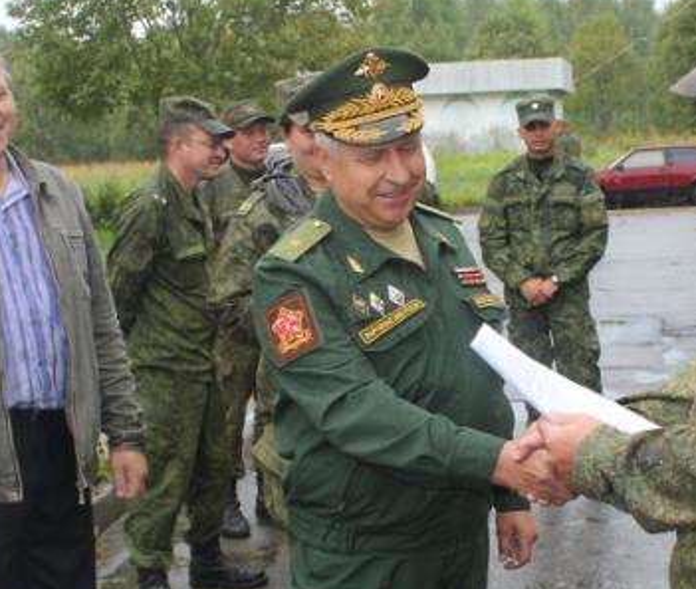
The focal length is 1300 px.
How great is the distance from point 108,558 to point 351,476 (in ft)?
12.6

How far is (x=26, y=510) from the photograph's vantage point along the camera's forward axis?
3.47 metres

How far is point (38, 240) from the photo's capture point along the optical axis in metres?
3.49

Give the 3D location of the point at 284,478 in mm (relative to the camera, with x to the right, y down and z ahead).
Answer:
(-146, 425, 2991)

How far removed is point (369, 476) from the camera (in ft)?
9.31

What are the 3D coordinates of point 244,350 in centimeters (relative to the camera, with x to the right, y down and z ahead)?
(-52, 28, 656)

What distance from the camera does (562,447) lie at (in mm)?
2380

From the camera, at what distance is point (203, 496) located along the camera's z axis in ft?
19.2

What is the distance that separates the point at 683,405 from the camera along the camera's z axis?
2.64 m

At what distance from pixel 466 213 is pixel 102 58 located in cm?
964

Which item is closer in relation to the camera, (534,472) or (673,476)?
(673,476)

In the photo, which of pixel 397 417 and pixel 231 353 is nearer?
pixel 397 417

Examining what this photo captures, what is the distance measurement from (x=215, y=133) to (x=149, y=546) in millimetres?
1781

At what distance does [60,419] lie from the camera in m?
3.52

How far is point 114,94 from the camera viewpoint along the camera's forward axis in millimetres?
26223

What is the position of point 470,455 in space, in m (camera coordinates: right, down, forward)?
(0.25, 0.33, 2.67)

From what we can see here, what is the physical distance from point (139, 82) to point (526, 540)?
23.3 metres

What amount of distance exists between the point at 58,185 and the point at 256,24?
22.6 meters

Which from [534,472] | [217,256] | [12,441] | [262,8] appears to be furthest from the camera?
[262,8]

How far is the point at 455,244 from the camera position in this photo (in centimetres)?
315

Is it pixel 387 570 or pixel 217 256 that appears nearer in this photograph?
pixel 387 570

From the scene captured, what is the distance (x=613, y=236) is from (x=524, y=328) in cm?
1693

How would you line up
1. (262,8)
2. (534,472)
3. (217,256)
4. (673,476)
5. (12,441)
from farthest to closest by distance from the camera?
(262,8), (217,256), (12,441), (534,472), (673,476)
